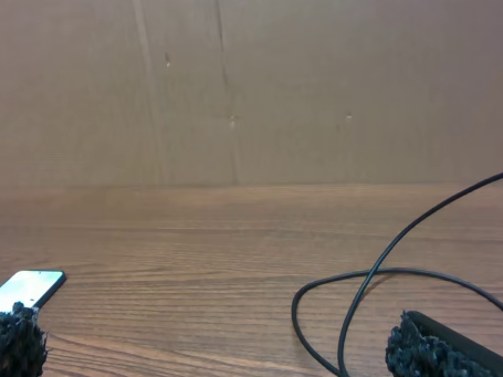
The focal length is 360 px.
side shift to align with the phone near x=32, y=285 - 23.5 cm left
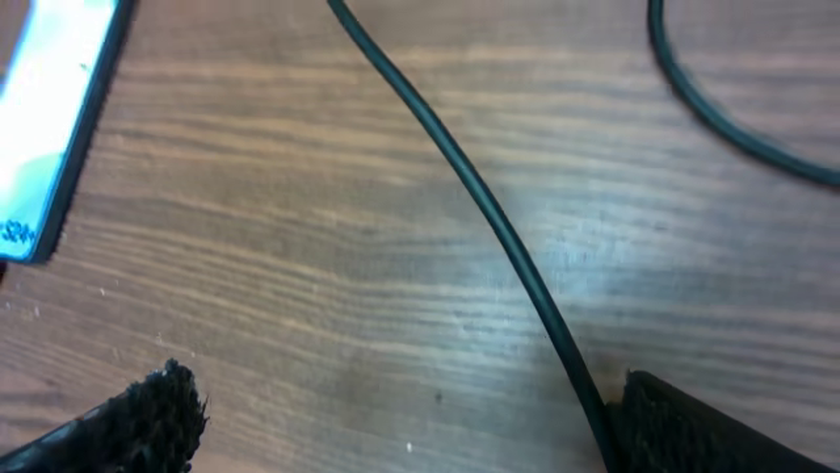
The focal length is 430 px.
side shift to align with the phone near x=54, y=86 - 19.3 cm left
